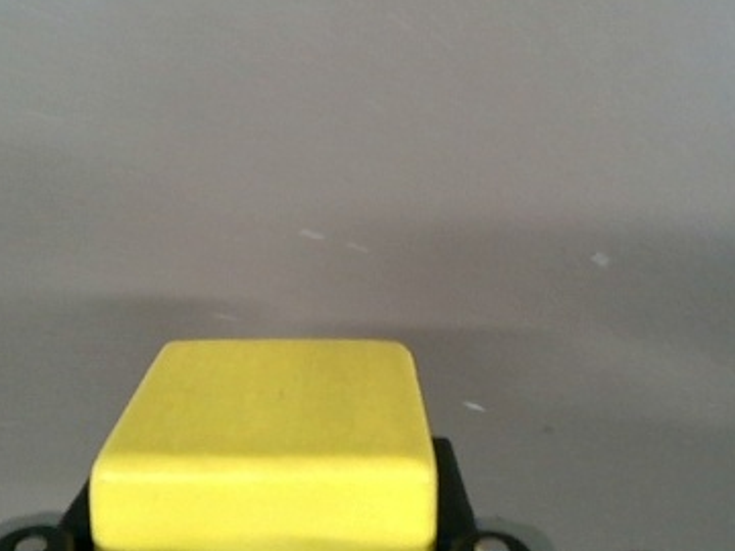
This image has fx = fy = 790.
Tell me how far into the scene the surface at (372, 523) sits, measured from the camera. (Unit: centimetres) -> 11
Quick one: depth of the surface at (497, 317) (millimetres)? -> 228
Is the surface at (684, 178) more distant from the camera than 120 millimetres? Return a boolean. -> True
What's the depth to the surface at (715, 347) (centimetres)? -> 23
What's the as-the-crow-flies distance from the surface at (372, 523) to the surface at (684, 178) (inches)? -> 6
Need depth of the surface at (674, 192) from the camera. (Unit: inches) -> 9
